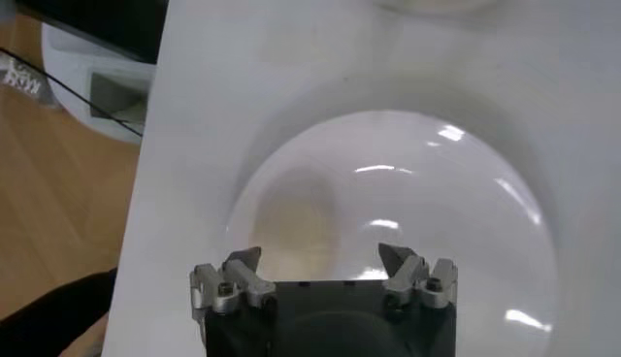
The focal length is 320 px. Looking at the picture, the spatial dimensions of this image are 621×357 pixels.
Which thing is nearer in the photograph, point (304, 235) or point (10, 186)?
point (304, 235)

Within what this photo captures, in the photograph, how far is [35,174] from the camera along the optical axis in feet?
3.864

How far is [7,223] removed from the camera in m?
1.189

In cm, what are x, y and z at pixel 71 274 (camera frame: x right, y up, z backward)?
(-89.8, -33.3, -117.6)

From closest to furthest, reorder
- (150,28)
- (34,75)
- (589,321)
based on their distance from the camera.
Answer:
(589,321) → (150,28) → (34,75)

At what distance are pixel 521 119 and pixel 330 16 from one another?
222 millimetres

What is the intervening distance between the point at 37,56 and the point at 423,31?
1409mm

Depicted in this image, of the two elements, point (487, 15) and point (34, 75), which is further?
point (34, 75)

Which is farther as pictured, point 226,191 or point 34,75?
point 34,75

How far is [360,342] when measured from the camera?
4.63 inches

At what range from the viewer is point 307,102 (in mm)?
334

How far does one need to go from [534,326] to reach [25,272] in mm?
1578

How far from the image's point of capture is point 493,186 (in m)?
0.303

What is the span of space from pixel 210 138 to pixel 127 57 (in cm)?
69.4

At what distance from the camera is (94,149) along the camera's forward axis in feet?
3.793

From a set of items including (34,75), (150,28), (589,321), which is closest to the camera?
(589,321)

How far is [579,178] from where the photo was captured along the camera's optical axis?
0.315 metres

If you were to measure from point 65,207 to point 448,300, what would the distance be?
141.5 cm

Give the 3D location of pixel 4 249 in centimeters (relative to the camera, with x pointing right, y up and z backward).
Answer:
(-116.0, -24.6, -119.2)

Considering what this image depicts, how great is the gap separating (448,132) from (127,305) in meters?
0.379

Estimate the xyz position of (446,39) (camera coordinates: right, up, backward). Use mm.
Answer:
(137, 148, -325)

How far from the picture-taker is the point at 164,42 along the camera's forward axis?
1.126ft

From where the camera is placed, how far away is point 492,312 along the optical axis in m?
0.311
